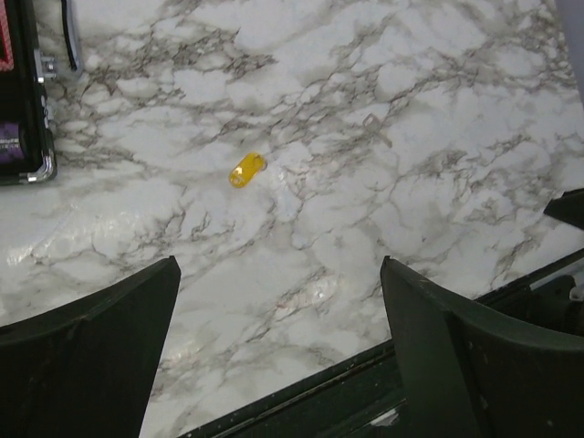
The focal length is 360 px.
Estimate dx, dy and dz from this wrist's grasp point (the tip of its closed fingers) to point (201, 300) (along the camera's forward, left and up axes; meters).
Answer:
(0.239, 0.095, -0.065)

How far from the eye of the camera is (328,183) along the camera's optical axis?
45.1 centimetres

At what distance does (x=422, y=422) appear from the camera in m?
0.11

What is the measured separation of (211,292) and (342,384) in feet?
0.65

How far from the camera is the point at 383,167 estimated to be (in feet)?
1.58

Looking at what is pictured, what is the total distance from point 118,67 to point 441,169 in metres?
0.43

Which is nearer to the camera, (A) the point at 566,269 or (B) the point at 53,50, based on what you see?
(B) the point at 53,50

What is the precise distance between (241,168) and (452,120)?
0.33 metres

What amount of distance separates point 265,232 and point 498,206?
372mm

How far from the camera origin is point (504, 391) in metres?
0.06

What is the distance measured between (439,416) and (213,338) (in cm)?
33.1

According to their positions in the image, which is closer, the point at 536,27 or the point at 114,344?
the point at 114,344

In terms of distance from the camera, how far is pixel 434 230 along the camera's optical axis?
19.74 inches

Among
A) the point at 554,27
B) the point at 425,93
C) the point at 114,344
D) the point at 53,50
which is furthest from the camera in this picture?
the point at 554,27

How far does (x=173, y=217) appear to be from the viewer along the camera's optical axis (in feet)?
1.26

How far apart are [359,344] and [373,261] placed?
106 millimetres

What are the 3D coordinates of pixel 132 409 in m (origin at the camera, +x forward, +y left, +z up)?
(0.109, 0.050, -0.057)

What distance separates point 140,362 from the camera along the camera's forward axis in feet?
0.37

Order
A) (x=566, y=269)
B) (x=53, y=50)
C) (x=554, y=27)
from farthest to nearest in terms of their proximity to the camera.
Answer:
(x=554, y=27) > (x=566, y=269) > (x=53, y=50)

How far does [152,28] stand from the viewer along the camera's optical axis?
392 mm

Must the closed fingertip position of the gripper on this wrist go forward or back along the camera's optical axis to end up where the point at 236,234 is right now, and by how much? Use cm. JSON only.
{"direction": "forward", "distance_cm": 25.8}

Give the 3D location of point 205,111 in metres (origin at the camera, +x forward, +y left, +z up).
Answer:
(0.406, 0.101, 0.127)

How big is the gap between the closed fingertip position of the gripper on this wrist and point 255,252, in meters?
0.27

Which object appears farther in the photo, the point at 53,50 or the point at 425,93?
the point at 425,93

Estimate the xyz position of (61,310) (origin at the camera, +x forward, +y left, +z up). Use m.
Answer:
(0.091, 0.060, -0.023)

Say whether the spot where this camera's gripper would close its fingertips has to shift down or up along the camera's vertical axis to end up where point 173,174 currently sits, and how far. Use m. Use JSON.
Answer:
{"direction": "up", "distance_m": 0.072}

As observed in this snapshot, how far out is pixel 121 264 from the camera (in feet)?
1.20
